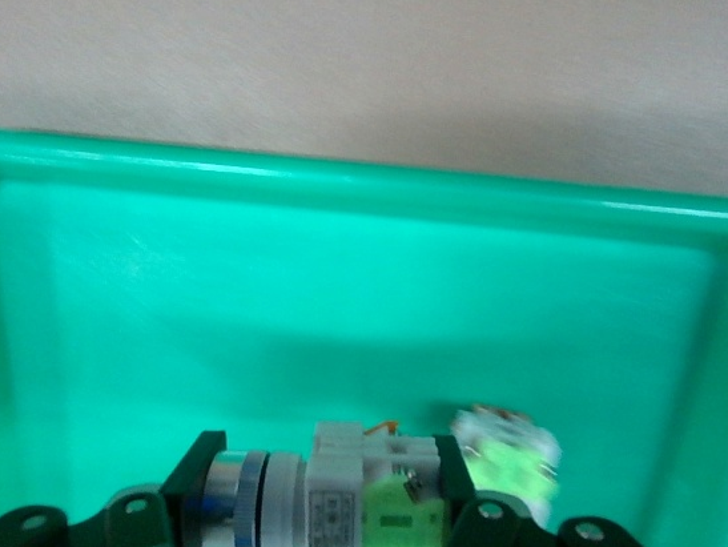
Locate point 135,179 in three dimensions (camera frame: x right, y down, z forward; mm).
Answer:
(-87, -36, 196)

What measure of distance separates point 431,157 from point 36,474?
235 mm

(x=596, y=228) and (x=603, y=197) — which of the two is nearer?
(x=603, y=197)

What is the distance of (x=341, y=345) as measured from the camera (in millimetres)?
215

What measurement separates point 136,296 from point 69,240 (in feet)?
0.114

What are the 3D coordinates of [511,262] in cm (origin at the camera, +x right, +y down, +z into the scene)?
(5.8, -0.4, 20.2)

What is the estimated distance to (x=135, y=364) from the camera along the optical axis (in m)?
0.224

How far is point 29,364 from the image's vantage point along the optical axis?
0.227 metres

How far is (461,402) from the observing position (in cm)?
21.9

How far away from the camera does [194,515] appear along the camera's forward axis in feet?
0.419

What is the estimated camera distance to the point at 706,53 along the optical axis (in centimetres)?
18.0

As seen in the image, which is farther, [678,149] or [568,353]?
[568,353]

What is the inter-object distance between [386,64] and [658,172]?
0.107 meters

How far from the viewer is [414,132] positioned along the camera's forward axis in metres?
0.192

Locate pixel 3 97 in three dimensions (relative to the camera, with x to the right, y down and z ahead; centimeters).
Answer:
(-13.9, -6.8, 19.7)

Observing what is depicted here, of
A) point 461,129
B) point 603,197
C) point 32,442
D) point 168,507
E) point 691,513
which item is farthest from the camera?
point 32,442

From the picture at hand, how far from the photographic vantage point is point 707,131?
18.6cm

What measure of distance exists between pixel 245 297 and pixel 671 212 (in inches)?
6.24

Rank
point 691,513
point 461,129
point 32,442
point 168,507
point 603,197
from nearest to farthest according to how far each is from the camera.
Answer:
point 168,507 → point 603,197 → point 461,129 → point 691,513 → point 32,442

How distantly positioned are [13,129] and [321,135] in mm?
122

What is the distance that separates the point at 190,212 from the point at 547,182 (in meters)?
0.134

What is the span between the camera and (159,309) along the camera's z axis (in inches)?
8.52
